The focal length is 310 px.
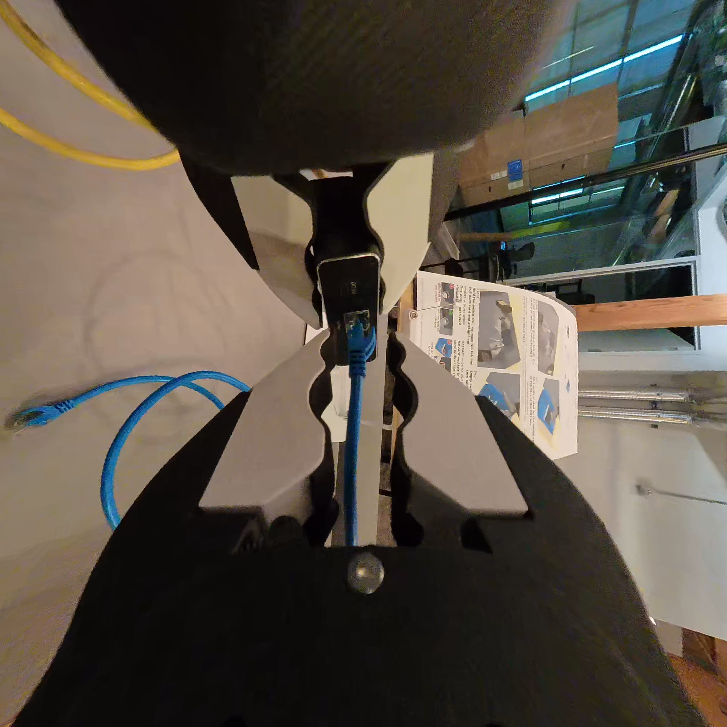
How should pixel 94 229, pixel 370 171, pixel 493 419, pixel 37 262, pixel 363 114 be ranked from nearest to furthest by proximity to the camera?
pixel 363 114 → pixel 493 419 → pixel 370 171 → pixel 37 262 → pixel 94 229

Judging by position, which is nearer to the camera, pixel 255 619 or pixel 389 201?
pixel 255 619

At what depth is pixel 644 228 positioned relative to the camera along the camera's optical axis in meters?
3.84

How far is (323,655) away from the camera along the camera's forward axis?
4.1 cm

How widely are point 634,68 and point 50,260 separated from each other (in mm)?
6995

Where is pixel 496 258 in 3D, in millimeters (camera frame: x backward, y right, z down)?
(-2369, 1037, -819)

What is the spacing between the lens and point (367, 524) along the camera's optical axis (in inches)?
26.94

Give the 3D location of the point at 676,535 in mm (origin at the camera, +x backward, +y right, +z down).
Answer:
(-3363, 3446, 1893)

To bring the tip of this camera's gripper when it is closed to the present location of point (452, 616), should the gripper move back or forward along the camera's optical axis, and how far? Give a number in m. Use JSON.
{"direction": "back", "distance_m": 0.107}

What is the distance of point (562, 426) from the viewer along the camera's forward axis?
1.830ft

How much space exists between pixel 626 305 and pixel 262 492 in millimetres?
2977

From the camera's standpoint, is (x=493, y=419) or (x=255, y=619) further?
(x=493, y=419)

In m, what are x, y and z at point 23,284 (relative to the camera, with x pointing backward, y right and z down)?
(-0.228, -0.255, -0.059)

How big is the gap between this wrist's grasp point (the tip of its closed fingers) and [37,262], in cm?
27.2

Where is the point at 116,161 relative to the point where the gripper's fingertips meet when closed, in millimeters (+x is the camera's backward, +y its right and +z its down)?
(-126, -225, -169)

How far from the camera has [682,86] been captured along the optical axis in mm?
4094

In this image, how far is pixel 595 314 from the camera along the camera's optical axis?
2.35 meters

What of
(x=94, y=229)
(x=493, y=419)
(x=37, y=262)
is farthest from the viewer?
(x=94, y=229)

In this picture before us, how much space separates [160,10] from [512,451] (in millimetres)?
89

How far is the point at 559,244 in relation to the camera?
13.992ft

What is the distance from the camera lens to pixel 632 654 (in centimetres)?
4.5

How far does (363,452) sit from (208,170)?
0.63 meters

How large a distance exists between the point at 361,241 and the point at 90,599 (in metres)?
0.13

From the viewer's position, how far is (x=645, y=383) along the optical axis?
357.4 cm

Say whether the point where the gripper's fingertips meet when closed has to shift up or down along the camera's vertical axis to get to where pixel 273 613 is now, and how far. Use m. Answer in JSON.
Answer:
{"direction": "down", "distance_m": 0.052}

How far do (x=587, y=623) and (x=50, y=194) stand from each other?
0.38 metres

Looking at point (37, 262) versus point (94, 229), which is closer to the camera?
point (37, 262)
